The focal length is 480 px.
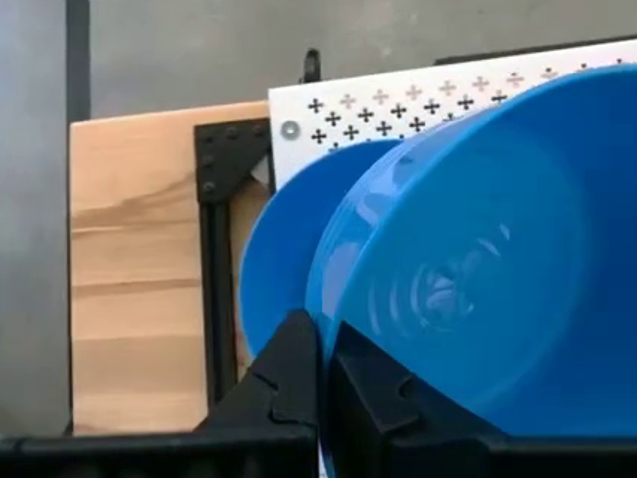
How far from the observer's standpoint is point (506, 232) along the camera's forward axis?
14.8 centimetres

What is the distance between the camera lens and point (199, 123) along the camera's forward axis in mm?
386

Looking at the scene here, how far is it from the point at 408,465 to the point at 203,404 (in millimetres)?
333

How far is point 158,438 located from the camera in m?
0.035

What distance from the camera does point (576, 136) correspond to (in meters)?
0.131

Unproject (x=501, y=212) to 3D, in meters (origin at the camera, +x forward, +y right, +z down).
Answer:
(0.144, 0.053, -0.007)

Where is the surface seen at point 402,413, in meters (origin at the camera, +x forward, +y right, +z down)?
(0.064, 0.011, 0.023)

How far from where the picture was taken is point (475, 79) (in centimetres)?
24.2

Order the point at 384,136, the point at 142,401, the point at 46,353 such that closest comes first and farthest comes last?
the point at 384,136, the point at 142,401, the point at 46,353

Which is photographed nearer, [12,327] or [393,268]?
[393,268]

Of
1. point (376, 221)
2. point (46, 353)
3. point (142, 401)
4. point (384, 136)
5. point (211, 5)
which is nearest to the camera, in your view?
point (376, 221)

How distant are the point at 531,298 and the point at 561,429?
0.130ft

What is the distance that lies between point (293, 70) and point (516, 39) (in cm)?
56.1

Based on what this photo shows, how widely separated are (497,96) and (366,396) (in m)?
0.210

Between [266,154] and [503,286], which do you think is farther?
[266,154]

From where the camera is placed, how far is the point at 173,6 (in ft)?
4.289

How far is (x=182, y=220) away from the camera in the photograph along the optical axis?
14.85 inches

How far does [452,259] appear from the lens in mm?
146

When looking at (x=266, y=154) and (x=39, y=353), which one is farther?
(x=39, y=353)

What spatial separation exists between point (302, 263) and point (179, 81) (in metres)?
1.220

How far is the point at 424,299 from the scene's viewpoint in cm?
14.7

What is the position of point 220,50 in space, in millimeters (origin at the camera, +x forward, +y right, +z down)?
(1282, -265, -504)

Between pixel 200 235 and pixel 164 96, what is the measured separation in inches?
40.64
